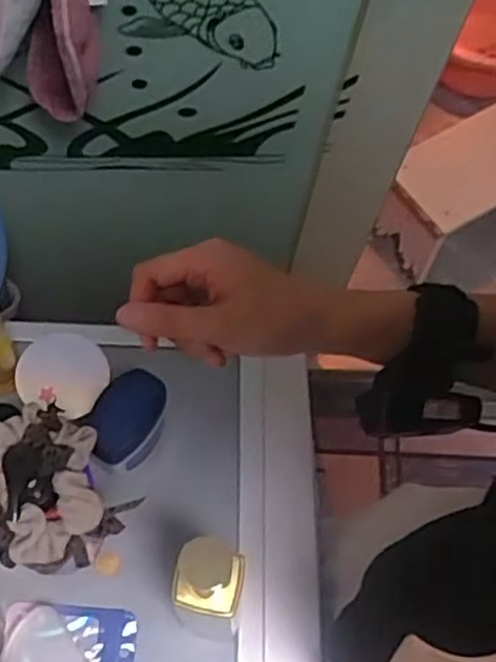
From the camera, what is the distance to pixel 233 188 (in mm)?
1081

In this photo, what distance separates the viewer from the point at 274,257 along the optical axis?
126.6 centimetres

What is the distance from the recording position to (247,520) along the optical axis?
0.543 meters

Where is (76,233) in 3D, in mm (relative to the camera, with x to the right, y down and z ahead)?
(-259, -144, 1102)

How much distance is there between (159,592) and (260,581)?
7.6 cm

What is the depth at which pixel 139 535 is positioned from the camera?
0.552m

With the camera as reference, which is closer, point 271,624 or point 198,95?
point 271,624

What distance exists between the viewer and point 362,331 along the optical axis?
17.59 inches

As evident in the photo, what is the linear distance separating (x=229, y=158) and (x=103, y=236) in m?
0.227

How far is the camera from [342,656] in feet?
1.655

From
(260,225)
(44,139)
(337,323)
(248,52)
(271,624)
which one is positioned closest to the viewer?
(337,323)

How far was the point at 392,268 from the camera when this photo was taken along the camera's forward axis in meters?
1.757

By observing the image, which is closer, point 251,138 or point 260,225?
point 251,138

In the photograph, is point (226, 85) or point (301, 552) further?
point (226, 85)

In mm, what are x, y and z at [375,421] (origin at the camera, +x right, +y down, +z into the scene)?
(75, 56, 457)

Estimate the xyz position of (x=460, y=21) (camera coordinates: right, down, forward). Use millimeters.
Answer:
(227, -337, 916)

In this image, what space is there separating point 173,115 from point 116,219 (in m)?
0.202

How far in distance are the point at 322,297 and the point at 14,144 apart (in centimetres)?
68.5

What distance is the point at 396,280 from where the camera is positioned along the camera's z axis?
178.3 centimetres

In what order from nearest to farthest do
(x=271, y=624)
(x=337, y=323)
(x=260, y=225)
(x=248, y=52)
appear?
(x=337, y=323) < (x=271, y=624) < (x=248, y=52) < (x=260, y=225)

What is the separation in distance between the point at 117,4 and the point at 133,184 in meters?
0.275

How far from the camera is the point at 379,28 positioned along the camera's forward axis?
0.866 metres

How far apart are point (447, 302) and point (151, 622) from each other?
0.302 m
